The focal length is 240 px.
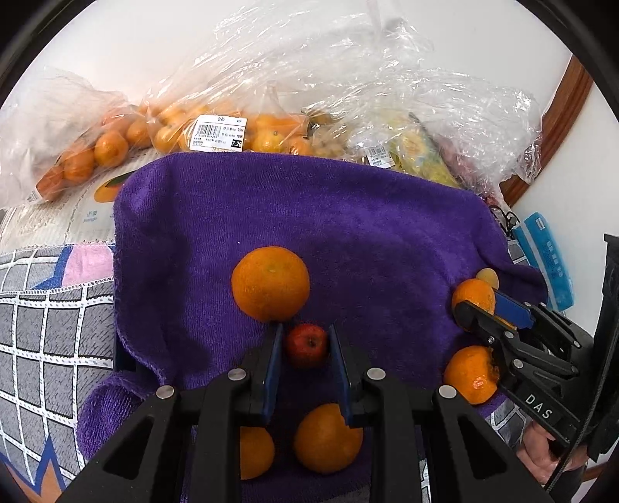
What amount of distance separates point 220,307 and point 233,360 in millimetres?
31

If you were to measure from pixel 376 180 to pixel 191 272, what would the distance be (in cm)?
16.2

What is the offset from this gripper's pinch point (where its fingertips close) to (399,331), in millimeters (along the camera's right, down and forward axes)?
(63, 7, 17)

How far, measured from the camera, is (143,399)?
0.231 ft

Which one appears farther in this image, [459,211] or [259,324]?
[459,211]

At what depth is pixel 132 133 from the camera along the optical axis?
0.561 ft

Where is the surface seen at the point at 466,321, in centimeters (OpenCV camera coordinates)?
(11.4, 3.8, 13.8)

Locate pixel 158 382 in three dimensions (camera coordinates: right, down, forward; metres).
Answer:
(-0.063, 0.049, 0.080)

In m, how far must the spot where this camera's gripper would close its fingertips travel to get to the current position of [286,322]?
0.012

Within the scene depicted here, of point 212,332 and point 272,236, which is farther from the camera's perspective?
point 272,236

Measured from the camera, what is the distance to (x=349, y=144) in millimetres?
205

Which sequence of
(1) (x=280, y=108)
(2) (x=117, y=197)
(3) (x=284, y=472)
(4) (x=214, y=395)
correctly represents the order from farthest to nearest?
(1) (x=280, y=108) → (2) (x=117, y=197) → (3) (x=284, y=472) → (4) (x=214, y=395)

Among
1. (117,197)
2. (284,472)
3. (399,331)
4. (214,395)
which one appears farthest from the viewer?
(399,331)

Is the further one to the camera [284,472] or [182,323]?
[182,323]

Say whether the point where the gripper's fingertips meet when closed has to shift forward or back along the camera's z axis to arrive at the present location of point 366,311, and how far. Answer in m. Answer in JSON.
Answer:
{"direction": "forward", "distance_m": 0.019}

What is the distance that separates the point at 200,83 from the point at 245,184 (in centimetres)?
13.3

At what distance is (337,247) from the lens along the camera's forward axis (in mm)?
170

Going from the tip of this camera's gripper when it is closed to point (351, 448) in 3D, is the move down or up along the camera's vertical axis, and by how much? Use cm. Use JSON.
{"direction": "down", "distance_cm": 4.4}

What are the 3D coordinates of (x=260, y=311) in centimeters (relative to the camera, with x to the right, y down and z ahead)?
(-2.2, 2.1, 11.4)

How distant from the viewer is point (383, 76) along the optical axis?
0.184 m

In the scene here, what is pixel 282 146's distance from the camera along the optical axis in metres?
0.187

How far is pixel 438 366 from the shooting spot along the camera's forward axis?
0.139 metres

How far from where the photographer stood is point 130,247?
0.306 feet

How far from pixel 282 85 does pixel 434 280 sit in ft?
0.752

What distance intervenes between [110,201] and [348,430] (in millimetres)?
234

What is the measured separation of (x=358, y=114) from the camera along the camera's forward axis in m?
0.206

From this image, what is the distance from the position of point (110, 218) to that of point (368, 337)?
21.2cm
